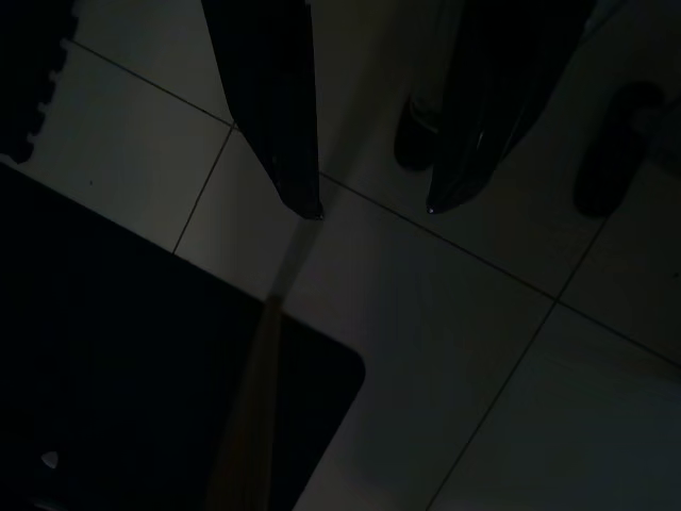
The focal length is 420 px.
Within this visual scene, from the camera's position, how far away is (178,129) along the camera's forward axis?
2.276 feet

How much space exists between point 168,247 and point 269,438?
0.430 m

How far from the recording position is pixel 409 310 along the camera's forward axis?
0.696m

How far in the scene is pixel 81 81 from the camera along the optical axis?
0.692 meters

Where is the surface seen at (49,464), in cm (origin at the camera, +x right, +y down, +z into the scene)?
(-55.2, 38.8, 79.2)

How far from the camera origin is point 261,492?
1.106ft

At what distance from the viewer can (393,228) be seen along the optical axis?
0.679 metres

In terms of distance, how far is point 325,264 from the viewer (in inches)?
27.45

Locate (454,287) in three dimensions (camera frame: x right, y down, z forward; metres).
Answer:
(0.189, 0.043, 0.685)

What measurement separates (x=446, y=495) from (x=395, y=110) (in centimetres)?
67.0

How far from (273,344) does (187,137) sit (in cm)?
38.0

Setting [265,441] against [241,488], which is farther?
[265,441]

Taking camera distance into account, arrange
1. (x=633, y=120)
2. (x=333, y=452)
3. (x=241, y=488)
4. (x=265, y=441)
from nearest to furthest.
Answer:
1. (x=241, y=488)
2. (x=265, y=441)
3. (x=633, y=120)
4. (x=333, y=452)

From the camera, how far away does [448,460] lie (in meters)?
0.732

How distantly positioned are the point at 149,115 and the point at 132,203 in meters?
0.151

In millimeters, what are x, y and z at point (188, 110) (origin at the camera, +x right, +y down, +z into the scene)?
(-247, -250, 688)

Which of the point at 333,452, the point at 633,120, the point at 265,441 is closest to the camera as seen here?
the point at 265,441

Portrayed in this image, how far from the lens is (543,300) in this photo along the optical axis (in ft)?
2.213

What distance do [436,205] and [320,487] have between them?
78.0 cm

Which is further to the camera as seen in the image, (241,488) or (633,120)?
(633,120)

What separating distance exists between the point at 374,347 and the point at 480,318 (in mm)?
182

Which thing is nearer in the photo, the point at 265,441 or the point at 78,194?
the point at 265,441

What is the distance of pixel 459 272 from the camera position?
0.680 m
